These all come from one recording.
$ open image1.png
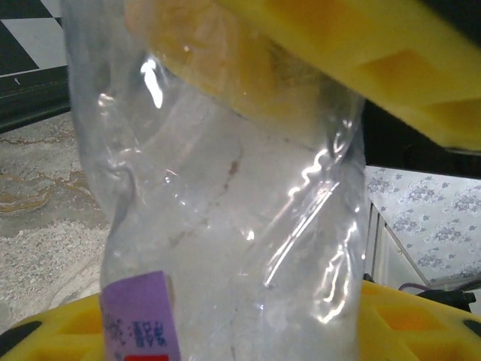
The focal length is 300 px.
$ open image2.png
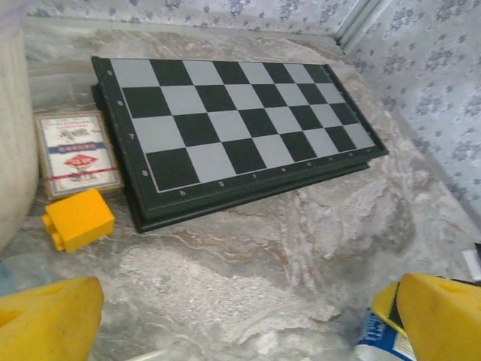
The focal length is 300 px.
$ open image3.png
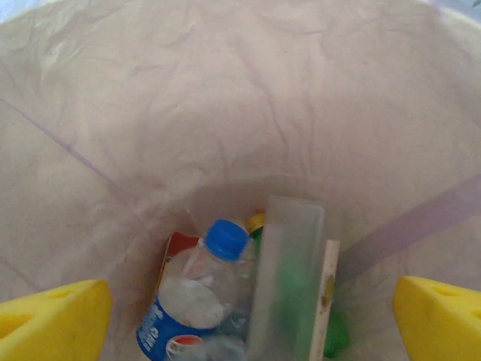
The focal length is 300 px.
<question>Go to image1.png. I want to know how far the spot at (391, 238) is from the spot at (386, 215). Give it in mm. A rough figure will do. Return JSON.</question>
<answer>{"estimate_mm": 53}</answer>
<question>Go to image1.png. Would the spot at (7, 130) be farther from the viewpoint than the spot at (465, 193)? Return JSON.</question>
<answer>{"estimate": false}</answer>
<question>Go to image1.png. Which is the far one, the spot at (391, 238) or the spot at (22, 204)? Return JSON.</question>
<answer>{"estimate": "spot at (391, 238)"}</answer>
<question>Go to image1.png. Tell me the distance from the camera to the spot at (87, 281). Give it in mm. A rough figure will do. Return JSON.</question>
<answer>{"estimate_mm": 211}</answer>
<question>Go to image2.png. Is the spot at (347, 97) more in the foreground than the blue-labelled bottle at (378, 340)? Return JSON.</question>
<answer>{"estimate": false}</answer>
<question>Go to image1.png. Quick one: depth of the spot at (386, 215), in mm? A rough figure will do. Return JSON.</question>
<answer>{"estimate_mm": 669}</answer>
